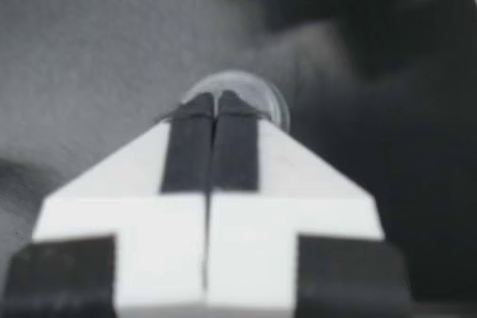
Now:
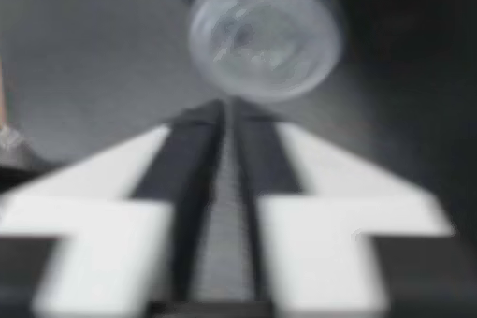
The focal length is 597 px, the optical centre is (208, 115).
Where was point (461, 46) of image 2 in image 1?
[384, 151]
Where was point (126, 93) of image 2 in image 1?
[51, 91]
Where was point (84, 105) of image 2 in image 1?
[1, 89]
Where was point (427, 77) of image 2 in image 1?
[349, 169]
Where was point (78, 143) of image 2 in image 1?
out of view
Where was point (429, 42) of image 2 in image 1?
[358, 138]
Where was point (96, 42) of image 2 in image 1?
[30, 29]
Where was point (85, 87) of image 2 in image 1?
[6, 71]
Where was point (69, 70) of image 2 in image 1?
out of view
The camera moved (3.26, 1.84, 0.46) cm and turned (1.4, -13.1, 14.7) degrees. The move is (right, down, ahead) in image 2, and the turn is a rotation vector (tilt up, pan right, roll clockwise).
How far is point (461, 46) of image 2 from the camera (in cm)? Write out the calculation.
Same point in image 1: (384, 151)
Lens distortion: small
Without the rotation = (384, 151) rotated by (-1.4, 13.1, -14.7) degrees = (551, 101)
Shift in x = 551 - 461 = 90 px
Pixels from centre = 551 - 208 = 343 px
Depth = (focal length * move right - pixels from centre * move ahead) / shift = (597 * 3.26 - 343 * 0.46) / 90 = (1946.22 - 157.78) / 90 = 1788.44 / 90 = 19.9 cm
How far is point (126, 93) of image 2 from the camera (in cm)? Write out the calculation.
Same point in image 1: (51, 91)
Lens distortion: small
Without the rotation = (51, 91) rotated by (-1.4, 13.1, -14.7) degrees = (190, 128)
Shift in x = 190 - 126 = 64 px
Pixels from centre = 190 - 208 = -18 px
Depth = (focal length * move right - pixels from centre * move ahead) / shift = (597 * 3.26 - (-18) * 0.46) / 64 = (1946.22 - (-8.28)) / 64 = 1954.5 / 64 = 30.5 cm
